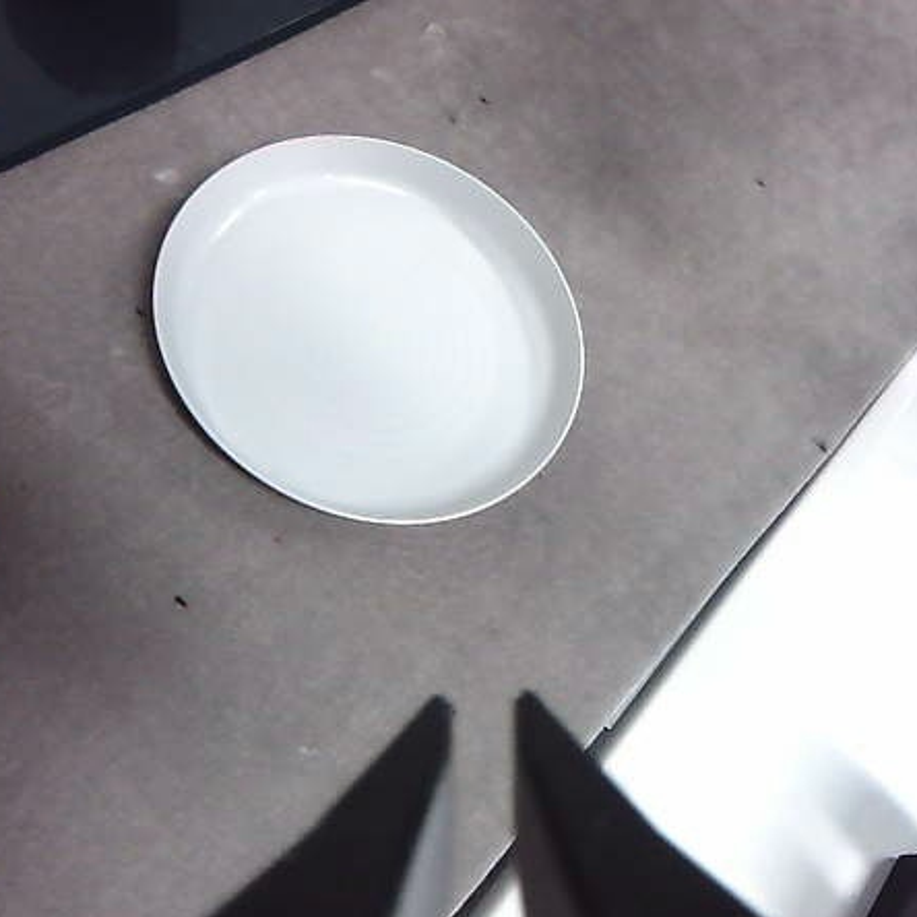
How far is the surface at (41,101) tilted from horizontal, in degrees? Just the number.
1
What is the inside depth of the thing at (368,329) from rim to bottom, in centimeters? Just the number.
1.3
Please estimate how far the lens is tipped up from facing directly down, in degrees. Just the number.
29
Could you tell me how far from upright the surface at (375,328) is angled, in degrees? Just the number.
89
